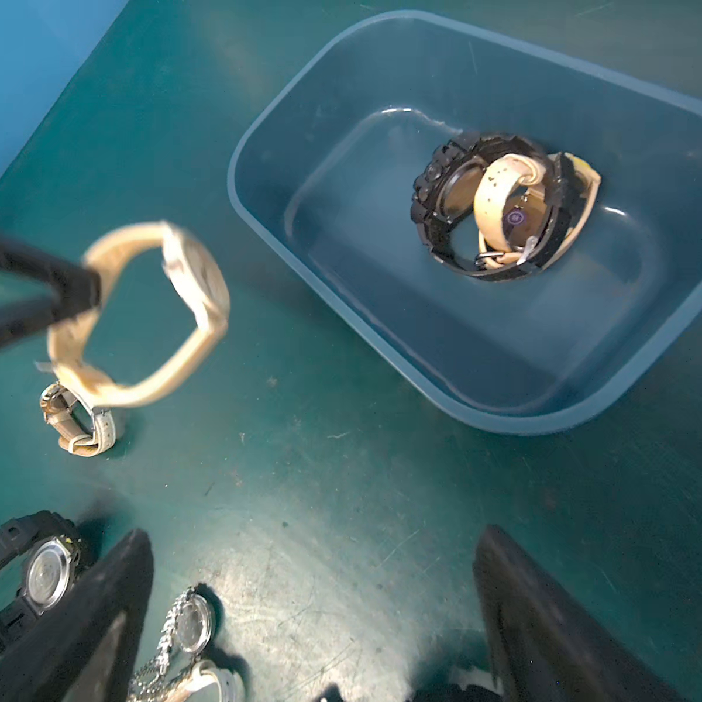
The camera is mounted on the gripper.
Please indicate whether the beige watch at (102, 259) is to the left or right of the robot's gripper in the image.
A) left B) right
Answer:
A) left
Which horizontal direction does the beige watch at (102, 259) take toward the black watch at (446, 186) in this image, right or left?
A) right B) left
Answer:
A) right
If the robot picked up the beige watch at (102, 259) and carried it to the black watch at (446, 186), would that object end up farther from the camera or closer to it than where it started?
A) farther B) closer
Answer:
A) farther
